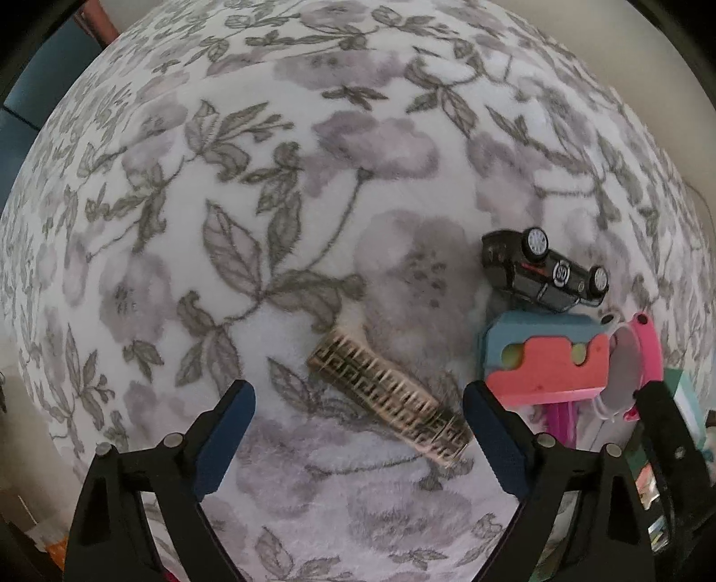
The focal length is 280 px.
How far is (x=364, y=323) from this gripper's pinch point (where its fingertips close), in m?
0.029

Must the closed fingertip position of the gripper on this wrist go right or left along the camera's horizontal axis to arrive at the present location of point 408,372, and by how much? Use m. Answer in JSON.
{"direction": "right", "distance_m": 0.024}

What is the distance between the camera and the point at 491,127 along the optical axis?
127mm

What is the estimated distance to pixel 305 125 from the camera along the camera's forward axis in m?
0.127

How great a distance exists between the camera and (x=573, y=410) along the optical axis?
114 millimetres

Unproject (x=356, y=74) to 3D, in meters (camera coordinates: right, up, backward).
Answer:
(0.000, 0.144, -0.125)

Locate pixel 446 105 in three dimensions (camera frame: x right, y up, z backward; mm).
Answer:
(54, 122, -127)

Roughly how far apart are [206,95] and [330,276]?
0.523 feet

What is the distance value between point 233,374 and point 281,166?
108 millimetres

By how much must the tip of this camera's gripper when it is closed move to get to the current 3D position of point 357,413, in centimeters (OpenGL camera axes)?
(0.1, -1.5, 0.9)

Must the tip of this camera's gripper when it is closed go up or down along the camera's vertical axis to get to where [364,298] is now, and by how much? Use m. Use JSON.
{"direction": "up", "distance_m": 0.039}

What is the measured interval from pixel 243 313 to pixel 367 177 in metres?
0.089

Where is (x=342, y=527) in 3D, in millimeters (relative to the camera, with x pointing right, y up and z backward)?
(-8, -123, -118)

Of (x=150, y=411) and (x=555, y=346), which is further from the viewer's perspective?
(x=150, y=411)

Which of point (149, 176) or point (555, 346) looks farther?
point (149, 176)

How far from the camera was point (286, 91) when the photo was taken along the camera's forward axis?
12.7cm

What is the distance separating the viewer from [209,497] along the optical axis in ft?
0.385

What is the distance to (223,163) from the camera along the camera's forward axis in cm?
12.6

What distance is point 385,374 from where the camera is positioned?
0.113 meters

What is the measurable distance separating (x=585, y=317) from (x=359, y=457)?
0.133 metres

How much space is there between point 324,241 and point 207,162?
9.0 cm

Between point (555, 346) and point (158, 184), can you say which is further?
point (158, 184)

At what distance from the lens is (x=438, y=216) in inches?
4.92

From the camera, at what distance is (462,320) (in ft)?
0.404

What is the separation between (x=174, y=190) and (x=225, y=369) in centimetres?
10.8
